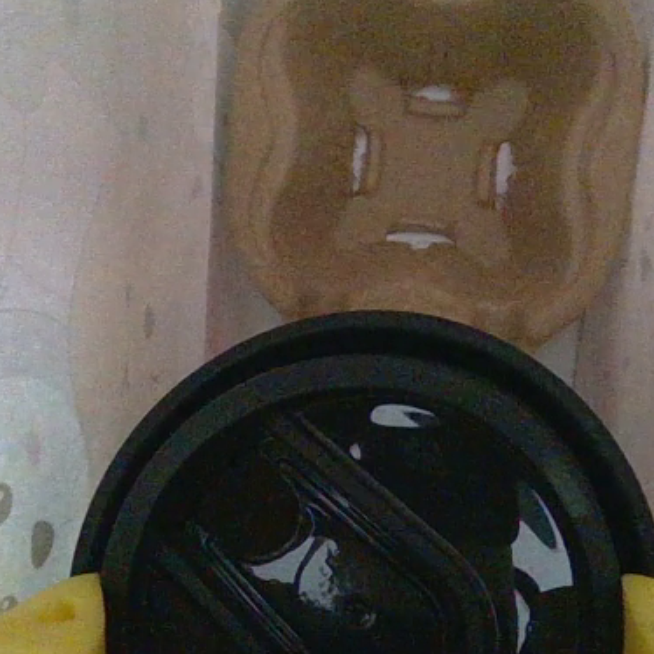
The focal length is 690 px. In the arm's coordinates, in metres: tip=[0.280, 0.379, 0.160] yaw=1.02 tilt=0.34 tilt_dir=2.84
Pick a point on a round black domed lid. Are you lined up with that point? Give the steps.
Round black domed lid: at (361, 542)
Going straight down, the gripper lands at: (377, 618)
Error right in the image ≈ -0.002 m
Error up in the image ≈ 0.011 m
Image right, in the arm's axes = (cos(yaw), sin(yaw)) = (cos(1.02), sin(1.02)) = (0.523, 0.852)
Image up, in the arm's axes = (-sin(yaw), cos(yaw)) = (-0.852, 0.523)
Move = error right * image right + error up * image up = -0.002 * (0.523, 0.852) + 0.011 * (-0.852, 0.523) = (-0.010, 0.004) m
Goal = tip + move = (0.280, 0.379) + (-0.010, 0.004) = (0.270, 0.383) m
Length of the move = sqrt((-0.010)^2 + 0.004^2) = 0.011 m
Lined up (within 0.02 m)? 0.011 < 0.02, so yes
